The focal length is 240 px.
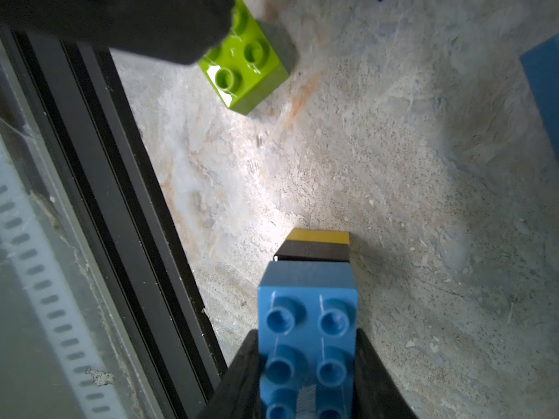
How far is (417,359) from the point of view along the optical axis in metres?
0.131

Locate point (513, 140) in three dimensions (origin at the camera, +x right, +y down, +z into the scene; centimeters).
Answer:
(10.6, -2.9, 9.6)

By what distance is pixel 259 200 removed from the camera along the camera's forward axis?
0.133m

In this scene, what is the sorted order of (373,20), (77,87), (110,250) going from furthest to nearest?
(110,250), (77,87), (373,20)

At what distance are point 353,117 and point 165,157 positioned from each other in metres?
0.106

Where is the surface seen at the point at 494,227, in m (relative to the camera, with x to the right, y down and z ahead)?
(0.106, 0.009, 0.106)

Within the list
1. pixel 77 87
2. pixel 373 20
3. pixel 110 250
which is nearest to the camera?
pixel 373 20

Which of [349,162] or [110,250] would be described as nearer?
[349,162]

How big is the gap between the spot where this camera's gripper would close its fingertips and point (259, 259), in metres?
0.055

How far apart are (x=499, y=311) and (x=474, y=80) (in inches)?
4.30

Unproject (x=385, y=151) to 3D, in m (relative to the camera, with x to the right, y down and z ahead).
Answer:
(0.053, -0.026, 0.111)

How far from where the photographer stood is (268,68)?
102mm

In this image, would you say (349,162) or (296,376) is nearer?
(296,376)

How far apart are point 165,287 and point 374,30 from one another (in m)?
0.180

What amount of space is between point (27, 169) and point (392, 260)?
229 mm

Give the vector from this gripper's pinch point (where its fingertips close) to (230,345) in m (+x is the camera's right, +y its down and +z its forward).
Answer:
(-0.042, 0.035, 0.067)

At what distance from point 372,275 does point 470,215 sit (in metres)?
0.056

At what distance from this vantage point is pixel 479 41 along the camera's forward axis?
0.302 feet

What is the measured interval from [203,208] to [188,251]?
0.029m

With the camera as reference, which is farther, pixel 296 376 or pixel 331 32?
pixel 331 32

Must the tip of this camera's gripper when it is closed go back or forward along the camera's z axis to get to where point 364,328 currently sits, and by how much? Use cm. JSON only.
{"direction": "forward", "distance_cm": 3.9}

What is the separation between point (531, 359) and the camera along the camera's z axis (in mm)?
115

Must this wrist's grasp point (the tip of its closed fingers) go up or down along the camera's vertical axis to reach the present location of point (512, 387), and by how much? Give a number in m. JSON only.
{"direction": "down", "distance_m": 0.044}

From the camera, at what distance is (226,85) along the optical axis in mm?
107

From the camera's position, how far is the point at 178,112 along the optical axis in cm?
13.4

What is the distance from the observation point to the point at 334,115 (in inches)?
4.46

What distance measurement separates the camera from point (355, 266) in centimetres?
12.8
